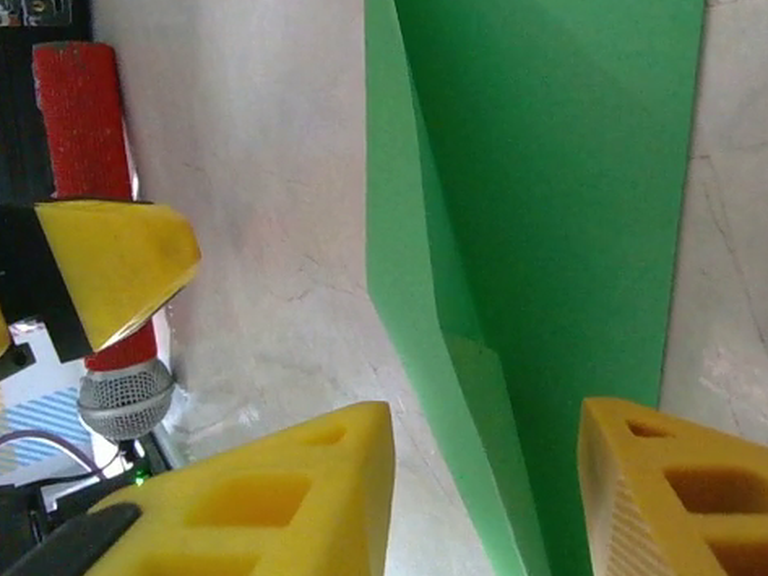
To be level with the green paper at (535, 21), the gripper must still advance 0.057 m.
In the tool frame, the up-or-down offset from the tool line to the green paper is 0.048 m up.
To be in line with the green paper, the fingertips should slide 0.010 m to the right.
